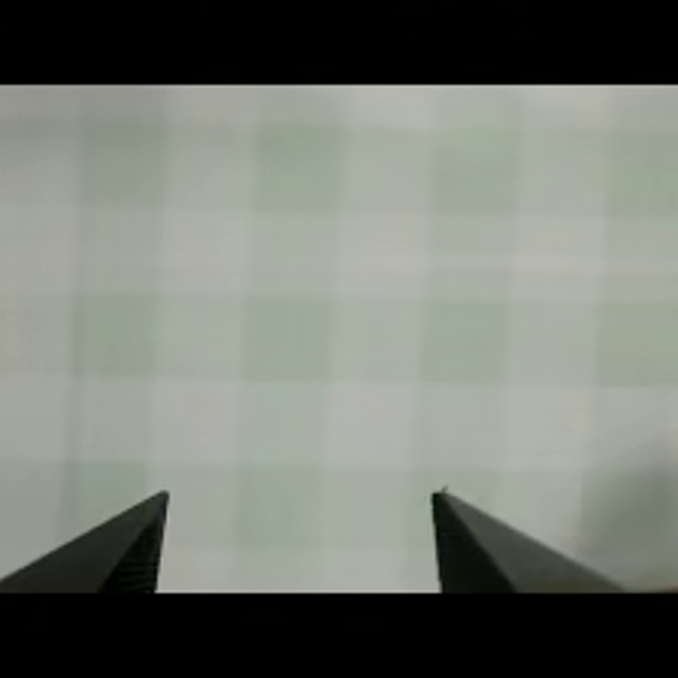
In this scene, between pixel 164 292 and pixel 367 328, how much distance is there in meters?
0.096

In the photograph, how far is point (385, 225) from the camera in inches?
12.71

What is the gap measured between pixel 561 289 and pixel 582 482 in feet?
0.303

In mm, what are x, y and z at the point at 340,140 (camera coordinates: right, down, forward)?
(21, -109, 320)

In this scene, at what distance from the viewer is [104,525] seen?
0.166m

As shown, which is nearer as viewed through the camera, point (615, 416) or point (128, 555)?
point (128, 555)

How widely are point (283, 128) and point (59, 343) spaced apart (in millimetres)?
144

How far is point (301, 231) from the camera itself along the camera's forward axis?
323 millimetres

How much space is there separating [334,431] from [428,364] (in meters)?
0.054

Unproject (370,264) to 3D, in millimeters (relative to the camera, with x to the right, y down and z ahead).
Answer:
(36, -52, 324)

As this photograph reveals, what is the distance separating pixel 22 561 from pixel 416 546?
0.606 ft

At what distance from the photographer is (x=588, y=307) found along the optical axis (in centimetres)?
32.7

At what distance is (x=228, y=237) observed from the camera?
323 mm

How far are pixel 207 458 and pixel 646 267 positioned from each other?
0.737ft

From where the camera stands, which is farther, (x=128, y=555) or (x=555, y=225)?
(x=555, y=225)

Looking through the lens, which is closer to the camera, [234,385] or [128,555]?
[128,555]

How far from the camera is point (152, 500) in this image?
184 millimetres

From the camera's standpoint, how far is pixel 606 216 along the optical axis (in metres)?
0.326

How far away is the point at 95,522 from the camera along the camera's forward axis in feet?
1.068

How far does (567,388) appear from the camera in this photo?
0.328 metres

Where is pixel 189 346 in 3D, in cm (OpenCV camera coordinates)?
(-4.9, -1.4, 32.5)
